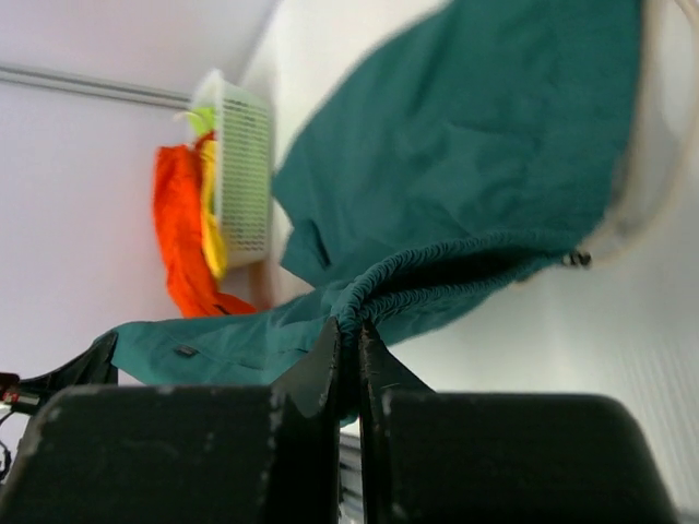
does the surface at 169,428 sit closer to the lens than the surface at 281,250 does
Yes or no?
Yes.
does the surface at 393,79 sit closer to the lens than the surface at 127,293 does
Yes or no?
Yes.
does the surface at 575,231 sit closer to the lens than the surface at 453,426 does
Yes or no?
No.
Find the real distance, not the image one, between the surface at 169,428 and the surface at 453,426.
2.2 centimeters
